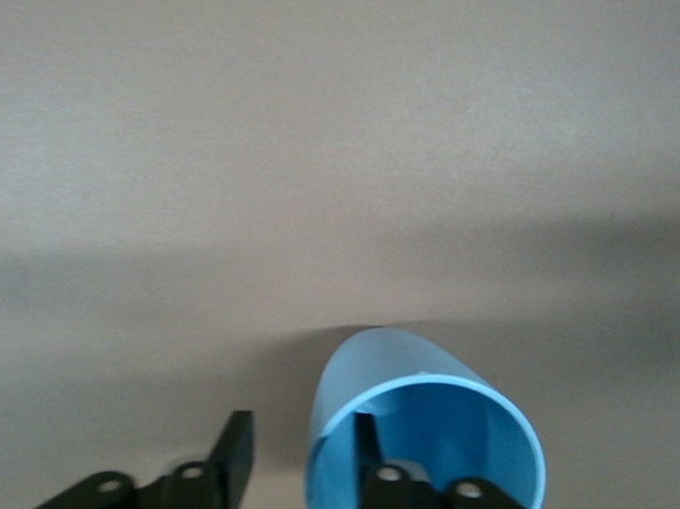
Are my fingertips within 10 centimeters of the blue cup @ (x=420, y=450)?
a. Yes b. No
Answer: a. Yes
